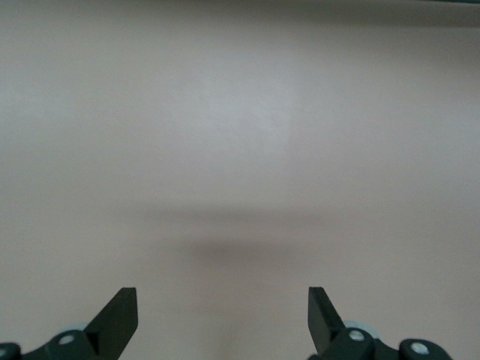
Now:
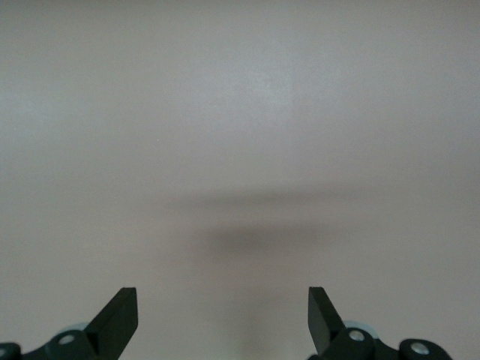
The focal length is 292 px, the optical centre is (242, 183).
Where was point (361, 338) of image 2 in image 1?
on the gripper
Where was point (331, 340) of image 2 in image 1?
on the gripper
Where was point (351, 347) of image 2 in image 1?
on the gripper
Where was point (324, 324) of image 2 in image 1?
on the gripper
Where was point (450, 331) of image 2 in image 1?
out of view
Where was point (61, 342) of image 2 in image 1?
on the gripper
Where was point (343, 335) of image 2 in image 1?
on the gripper
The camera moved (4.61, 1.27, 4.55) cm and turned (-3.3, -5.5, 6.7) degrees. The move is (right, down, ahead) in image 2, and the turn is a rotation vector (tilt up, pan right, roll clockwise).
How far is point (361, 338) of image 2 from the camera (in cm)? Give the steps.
In image 1: it moves with the camera, so can't triangulate
Depth by eye ≈ 10.2 cm
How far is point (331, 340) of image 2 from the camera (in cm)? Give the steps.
In image 1: it moves with the camera, so can't triangulate
Depth by eye ≈ 11.3 cm
